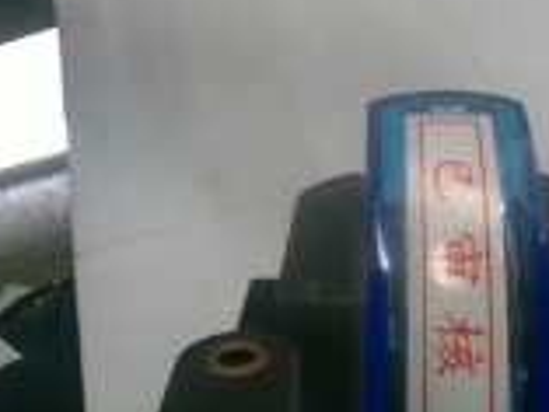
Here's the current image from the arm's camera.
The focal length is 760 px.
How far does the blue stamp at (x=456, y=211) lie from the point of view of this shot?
The blue stamp at (x=456, y=211) sits 8.6 centimeters from the camera.
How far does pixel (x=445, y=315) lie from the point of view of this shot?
Pixel (x=445, y=315) sits 8.2 centimeters from the camera.
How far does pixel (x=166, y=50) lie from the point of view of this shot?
Pixel (x=166, y=50) sits 40.9 centimeters from the camera.
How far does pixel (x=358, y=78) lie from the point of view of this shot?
Pixel (x=358, y=78) sits 36.9 centimeters from the camera.
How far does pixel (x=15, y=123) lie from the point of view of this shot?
Pixel (x=15, y=123) sits 147.6 centimeters from the camera.
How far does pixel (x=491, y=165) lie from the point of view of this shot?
Pixel (x=491, y=165) sits 8.8 centimeters from the camera.
